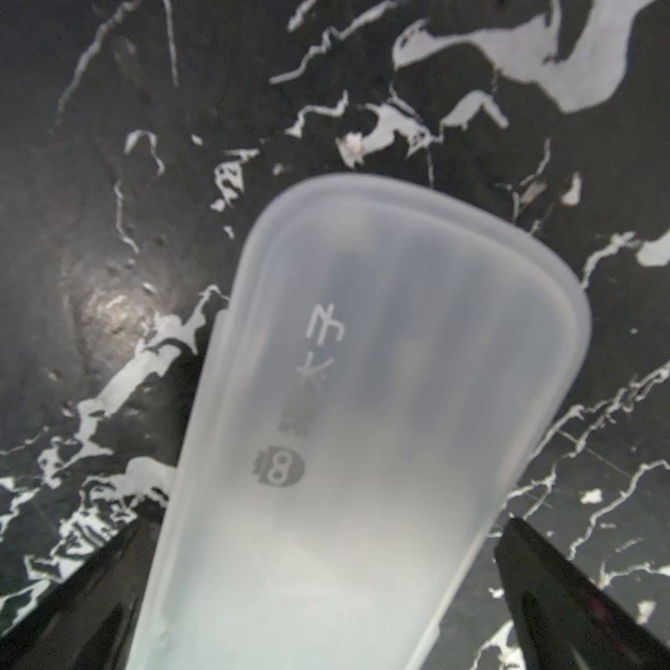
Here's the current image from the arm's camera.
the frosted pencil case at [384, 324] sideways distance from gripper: Right: 13 millimetres
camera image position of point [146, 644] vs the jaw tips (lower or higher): Lower
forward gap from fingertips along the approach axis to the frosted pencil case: 15 millimetres
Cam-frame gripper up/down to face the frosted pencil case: Up
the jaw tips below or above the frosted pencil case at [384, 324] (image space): Below
